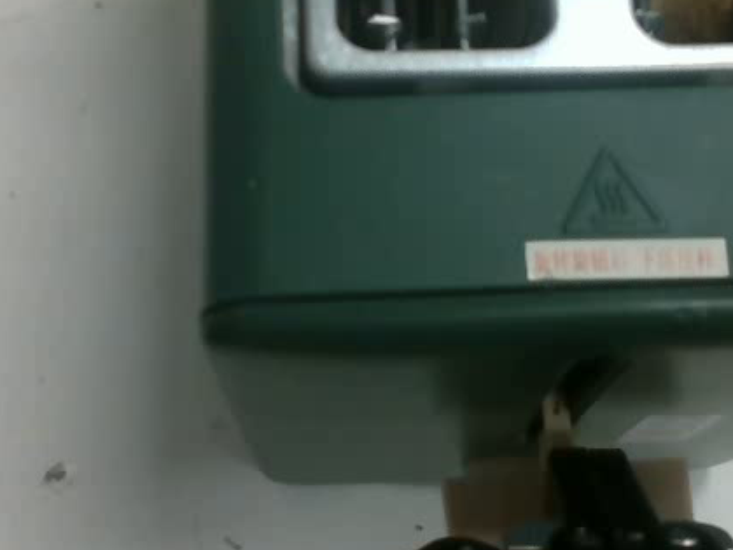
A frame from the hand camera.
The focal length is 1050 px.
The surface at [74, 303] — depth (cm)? approx. 32.6 cm
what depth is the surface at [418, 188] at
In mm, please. approx. 163 mm
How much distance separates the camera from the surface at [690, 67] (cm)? approx. 17.0 cm
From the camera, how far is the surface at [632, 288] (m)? approx. 0.158 m
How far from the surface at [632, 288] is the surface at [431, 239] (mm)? approx. 31 mm
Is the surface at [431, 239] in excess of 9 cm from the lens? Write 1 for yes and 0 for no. 1
